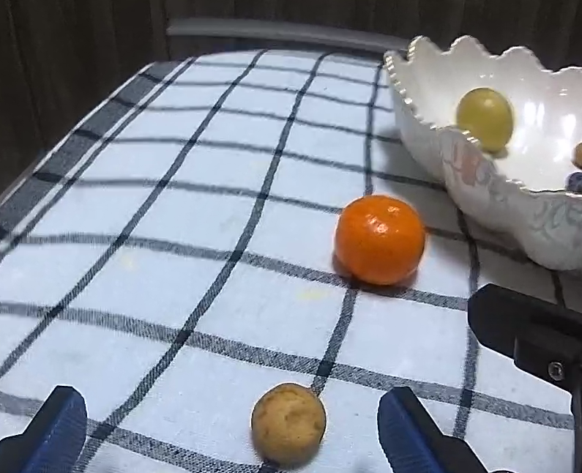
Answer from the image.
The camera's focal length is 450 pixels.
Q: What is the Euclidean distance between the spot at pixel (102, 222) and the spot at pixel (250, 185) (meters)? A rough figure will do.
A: ~0.09 m.
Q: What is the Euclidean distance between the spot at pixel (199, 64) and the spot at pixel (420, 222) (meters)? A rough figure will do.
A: ~0.31 m.
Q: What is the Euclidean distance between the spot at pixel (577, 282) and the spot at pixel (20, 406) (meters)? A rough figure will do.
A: ~0.29 m.
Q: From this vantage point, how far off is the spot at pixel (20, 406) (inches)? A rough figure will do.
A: ~6 in.
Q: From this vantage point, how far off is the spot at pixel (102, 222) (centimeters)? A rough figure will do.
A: ~23 cm.
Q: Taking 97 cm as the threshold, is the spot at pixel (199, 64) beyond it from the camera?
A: No.
